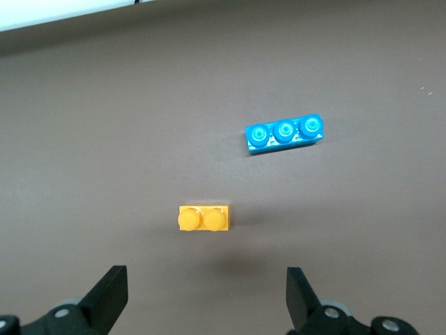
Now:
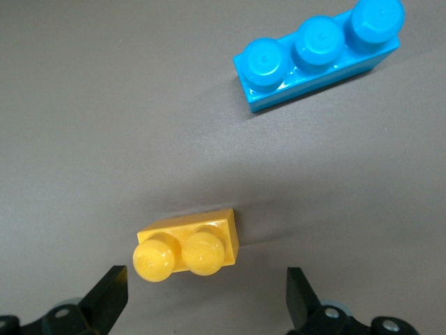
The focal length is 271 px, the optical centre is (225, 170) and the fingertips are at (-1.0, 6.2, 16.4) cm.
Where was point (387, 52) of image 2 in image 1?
[317, 139]
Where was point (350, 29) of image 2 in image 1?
[299, 127]
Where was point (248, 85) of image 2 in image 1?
[250, 143]
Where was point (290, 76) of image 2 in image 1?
[270, 142]
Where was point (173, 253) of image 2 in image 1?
[199, 218]
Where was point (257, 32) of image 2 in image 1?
[259, 113]
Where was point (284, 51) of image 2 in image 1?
[268, 131]
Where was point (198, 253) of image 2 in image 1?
[212, 220]
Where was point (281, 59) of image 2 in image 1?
[267, 135]
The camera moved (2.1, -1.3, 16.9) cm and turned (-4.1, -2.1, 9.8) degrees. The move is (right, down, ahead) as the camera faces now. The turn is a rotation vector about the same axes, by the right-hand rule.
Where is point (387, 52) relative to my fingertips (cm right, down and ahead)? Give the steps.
Same point in image 1: (317, 139)
Lens distortion: small
Corrected for the turn = (317, 139) rotated by (4.1, 2.1, -9.8) degrees = (321, 102)
Shift in x = 321 - 387 = -66 px
Pixels from centre = 321 - 225 = 96 px
Depth = (focal length * move right - pixels from centre * move ahead) / shift = (271 * 2.1 - 96 * 16.9) / (-66) = (569.1 - 1622.4) / (-66) = -1053.3 / (-66) = 16.0 cm
Right of the camera = (x - centre x) * depth / focal length = (387 - 225) * 16.0 / 271 = 9.6 cm
Down from the camera = (y - centre y) * depth / focal length = (52 - 170) * 16.0 / 271 = -7.0 cm
From the fingertips = (right, down, depth) - fingertips = (9.6, -7.0, 16.0) - (-1.0, 6.2, 16.4) = (10.6, -13.2, -0.4) cm
Would closing now pinch that exact spot? no
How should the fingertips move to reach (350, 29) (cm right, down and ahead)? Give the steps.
Same point in image 1: (299, 127)
Lens distortion: small
Corrected for the turn = (299, 127) rotated by (4.1, 2.1, -9.8) degrees = (301, 93)
Shift in y = 93 - 29 = 64 px
Pixels from centre = 93 - 170 = -77 px
Depth = (focal length * move down - pixels from centre * move ahead) / shift = (271 * (-1.3) - (-77) * 16.9) / 64 = (-352.3 - (-1301.3)) / 64 = 949 / 64 = 14.8 cm
Right of the camera = (x - centre x) * depth / focal length = (350 - 225) * 14.8 / 271 = 6.8 cm
Down from the camera = (y - centre y) * depth / focal length = (29 - 170) * 14.8 / 271 = -7.7 cm
From the fingertips = (right, down, depth) - fingertips = (6.8, -7.7, 14.8) - (-1.0, 6.2, 16.4) = (7.8, -13.9, -1.6) cm
Would closing now pinch that exact spot? no
